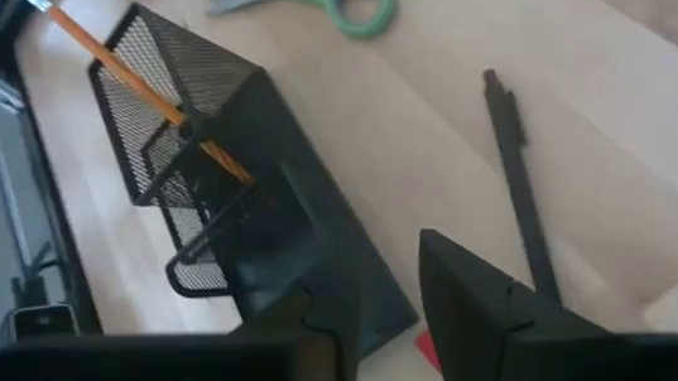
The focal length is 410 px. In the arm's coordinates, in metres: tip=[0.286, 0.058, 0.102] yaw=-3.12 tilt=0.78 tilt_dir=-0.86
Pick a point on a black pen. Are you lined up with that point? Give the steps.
Black pen: pixel (522, 193)
Where the gripper would land if lowered vertically: (504, 257)
Error right in the image ≈ 0.012 m
Error up in the image ≈ 0.030 m
Image right, in the arm's axes = (cos(yaw), sin(yaw)) = (cos(-3.12), sin(-3.12)) = (-1.000, -0.022)
Image up, in the arm's axes = (-sin(yaw), cos(yaw)) = (0.022, -1.000)
Move = error right × image right + error up × image up = 0.012 × (-1.000, -0.022) + 0.030 × (0.022, -1.000) = (-0.011, -0.030) m
New position = tip + move = (0.286, 0.058) + (-0.011, -0.030) = (0.275, 0.028) m
Distance to move = √((-0.011)² + (-0.030)²) = 0.032 m
Lined up (within 0.02 m)? 0.032 ≥ 0.02, so no
